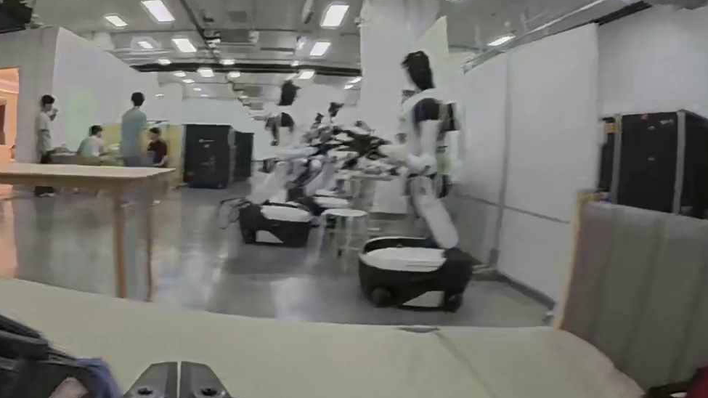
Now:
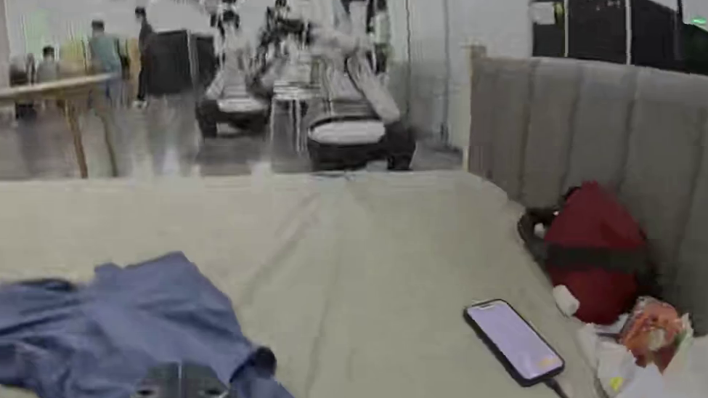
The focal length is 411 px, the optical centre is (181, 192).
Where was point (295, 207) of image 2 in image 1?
[397, 380]
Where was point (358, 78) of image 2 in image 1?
[419, 201]
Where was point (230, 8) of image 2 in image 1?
[286, 112]
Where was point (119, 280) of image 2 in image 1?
out of view
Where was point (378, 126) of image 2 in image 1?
[437, 254]
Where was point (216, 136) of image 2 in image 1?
[256, 244]
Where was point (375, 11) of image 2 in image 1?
[445, 131]
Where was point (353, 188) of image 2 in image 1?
[452, 352]
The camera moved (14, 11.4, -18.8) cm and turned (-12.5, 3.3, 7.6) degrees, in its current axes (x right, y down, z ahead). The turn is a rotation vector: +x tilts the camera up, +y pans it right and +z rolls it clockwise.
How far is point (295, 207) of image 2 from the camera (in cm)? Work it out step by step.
Match in image 1: (397, 380)
Lens distortion: too large to triangulate
Estimated depth ≈ 92.8 cm
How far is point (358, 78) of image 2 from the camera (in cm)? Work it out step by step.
Match in image 1: (419, 201)
Lens distortion: too large to triangulate
Estimated depth ≈ 240.8 cm
